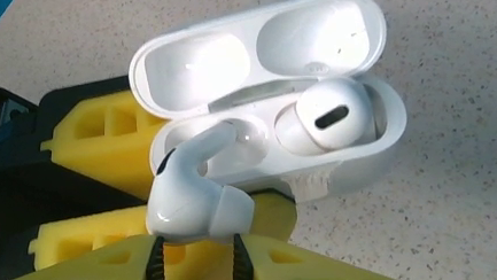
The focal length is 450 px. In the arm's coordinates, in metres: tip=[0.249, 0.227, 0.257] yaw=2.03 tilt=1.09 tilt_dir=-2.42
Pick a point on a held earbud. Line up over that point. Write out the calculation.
Held earbud: at (195, 201)
Spot straight below the gripper: (221, 267)
Offset right in the image ≈ 0.003 m
Offset up in the image ≈ 0.010 m
Image right, in the arm's axes = (cos(yaw), sin(yaw)) = (cos(2.03), sin(2.03)) = (-0.443, 0.896)
Image up, in the arm's axes = (-sin(yaw), cos(yaw)) = (-0.896, -0.443)
Move = offset right * image right + offset up * image up = 0.003 * (-0.443, 0.896) + 0.010 * (-0.896, -0.443) = (-0.010, -0.002) m
Goal = tip + move = (0.249, 0.227) + (-0.010, -0.002) = (0.239, 0.225) m
Length of the move = sqrt((-0.010)^2 + (-0.002)^2) = 0.010 m
Already lined up (within 0.02 m)? 0.010 < 0.02, so yes
